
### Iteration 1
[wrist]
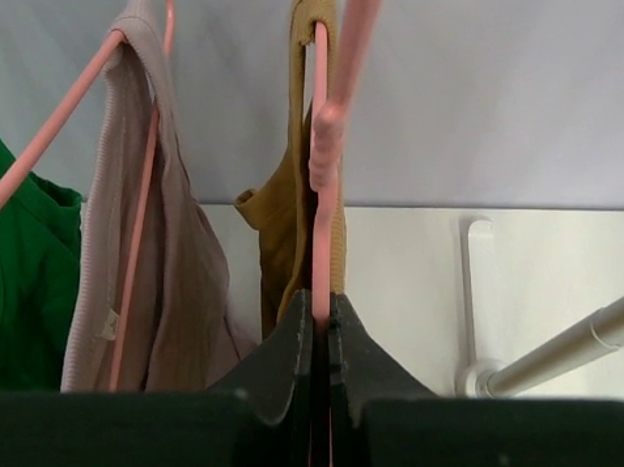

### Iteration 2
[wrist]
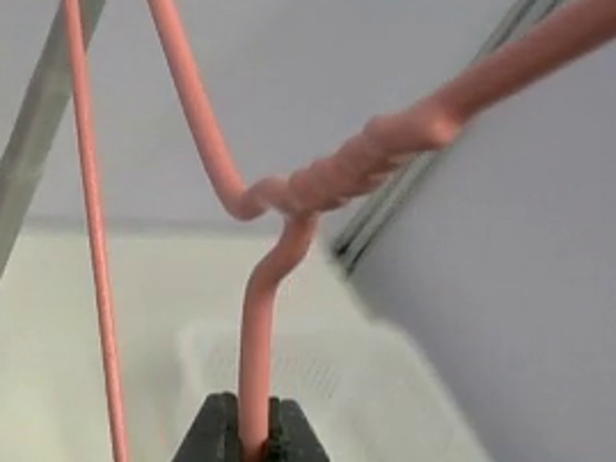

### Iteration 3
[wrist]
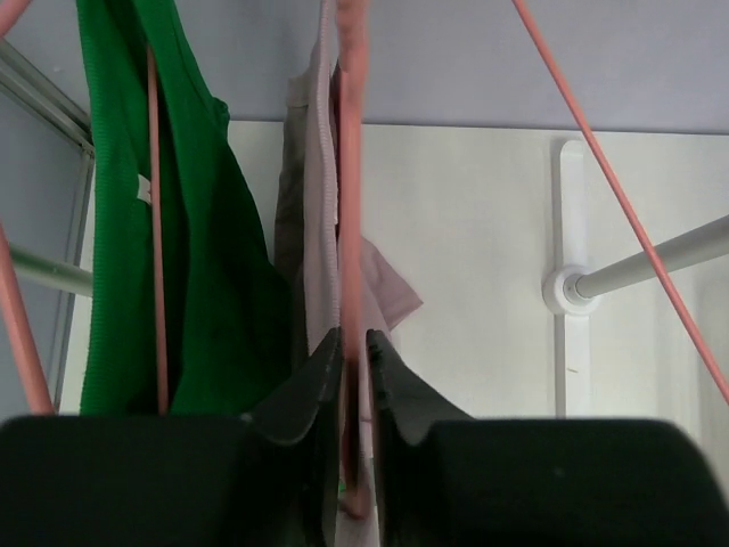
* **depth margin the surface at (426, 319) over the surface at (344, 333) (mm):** 372
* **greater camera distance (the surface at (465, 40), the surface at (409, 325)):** surface at (409, 325)
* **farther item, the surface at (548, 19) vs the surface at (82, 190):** surface at (82, 190)
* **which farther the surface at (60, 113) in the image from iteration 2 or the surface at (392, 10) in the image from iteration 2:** surface at (392, 10) in the image from iteration 2
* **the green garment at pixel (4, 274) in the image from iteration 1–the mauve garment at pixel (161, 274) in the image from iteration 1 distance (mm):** 80
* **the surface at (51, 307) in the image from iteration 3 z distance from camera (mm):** 497
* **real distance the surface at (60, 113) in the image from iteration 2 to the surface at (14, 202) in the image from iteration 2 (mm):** 64
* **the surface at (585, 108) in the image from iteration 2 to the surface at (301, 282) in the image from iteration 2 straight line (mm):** 353
